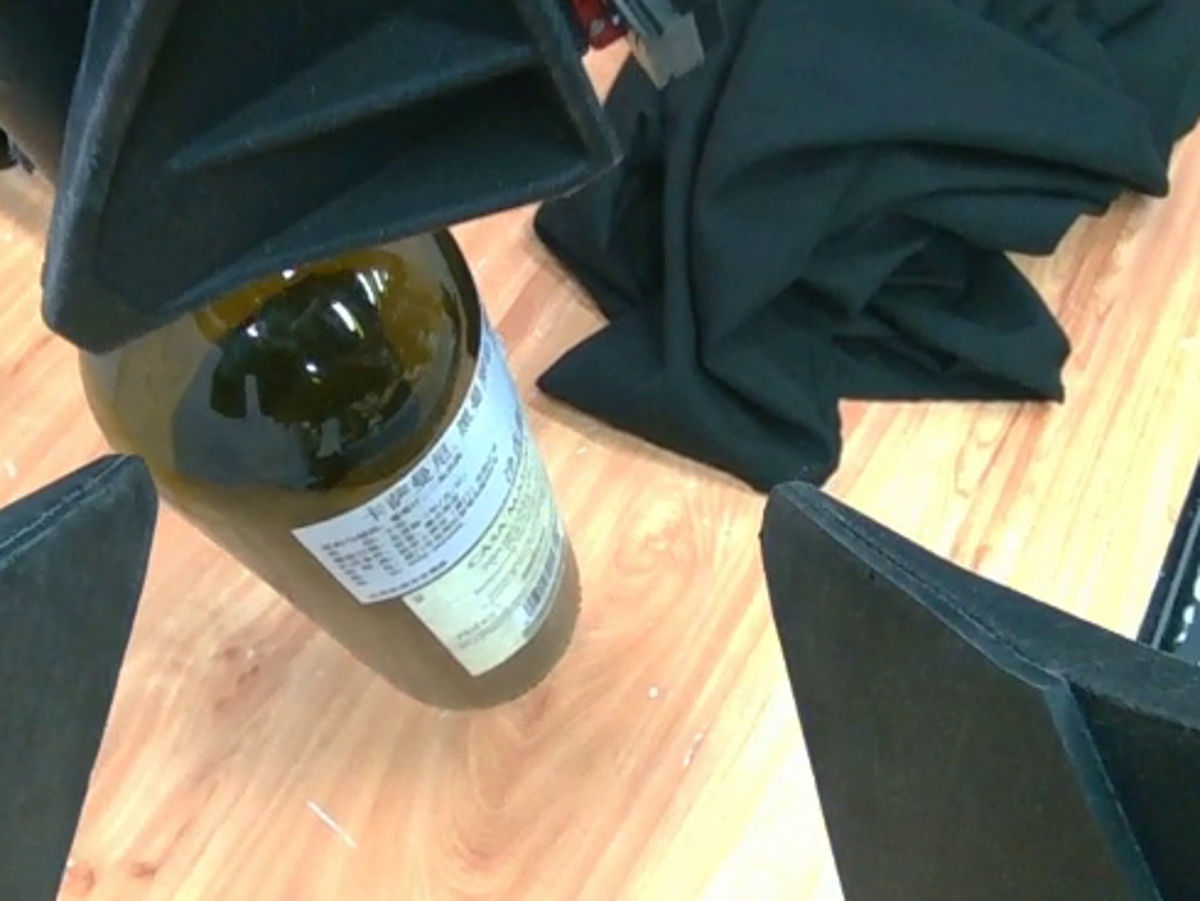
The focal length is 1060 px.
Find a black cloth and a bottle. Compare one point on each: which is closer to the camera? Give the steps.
Black cloth: pixel (955, 82), depth ≈ 41.2 cm
Bottle: pixel (312, 406), depth ≈ 17.7 cm
Depths: 17.7 < 41.2
Answer: bottle
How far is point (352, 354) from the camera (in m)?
0.177
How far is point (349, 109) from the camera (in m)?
0.122
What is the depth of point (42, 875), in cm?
11.5
